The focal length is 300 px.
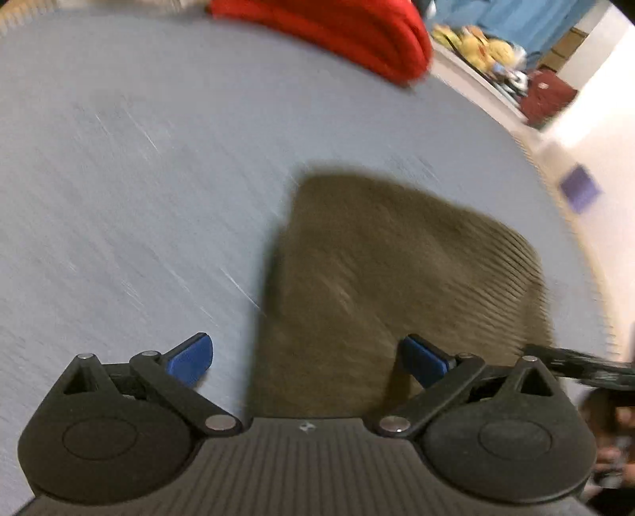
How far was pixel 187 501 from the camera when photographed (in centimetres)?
3.5

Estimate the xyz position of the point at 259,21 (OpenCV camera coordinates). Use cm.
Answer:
(-12.5, -60.3, 53.8)

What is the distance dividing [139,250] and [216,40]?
55.3 cm

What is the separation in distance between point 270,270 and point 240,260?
0.083 ft

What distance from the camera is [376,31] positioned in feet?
1.760

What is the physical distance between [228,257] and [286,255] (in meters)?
0.048

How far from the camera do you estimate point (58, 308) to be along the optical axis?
0.153 meters

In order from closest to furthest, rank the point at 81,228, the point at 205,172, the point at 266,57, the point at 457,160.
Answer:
the point at 81,228 → the point at 205,172 → the point at 266,57 → the point at 457,160

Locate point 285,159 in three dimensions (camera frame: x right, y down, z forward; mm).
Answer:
(-28, -121, 323)

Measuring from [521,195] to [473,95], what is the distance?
2.623 ft

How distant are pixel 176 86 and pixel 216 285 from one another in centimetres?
31.6

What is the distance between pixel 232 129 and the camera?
1.044 ft

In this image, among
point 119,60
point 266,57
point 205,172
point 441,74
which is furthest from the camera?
point 441,74

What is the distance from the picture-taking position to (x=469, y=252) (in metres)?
0.254

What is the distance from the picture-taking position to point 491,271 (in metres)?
0.247

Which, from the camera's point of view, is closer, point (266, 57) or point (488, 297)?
point (488, 297)

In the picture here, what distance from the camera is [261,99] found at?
38.2cm

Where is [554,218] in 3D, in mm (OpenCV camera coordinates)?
(862, -165, 762)

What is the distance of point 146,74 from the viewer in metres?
0.326

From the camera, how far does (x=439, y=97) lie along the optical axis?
2.837ft

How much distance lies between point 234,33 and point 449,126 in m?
0.616

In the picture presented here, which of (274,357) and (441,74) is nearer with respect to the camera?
(274,357)

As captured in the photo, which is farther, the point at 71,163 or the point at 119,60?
the point at 119,60
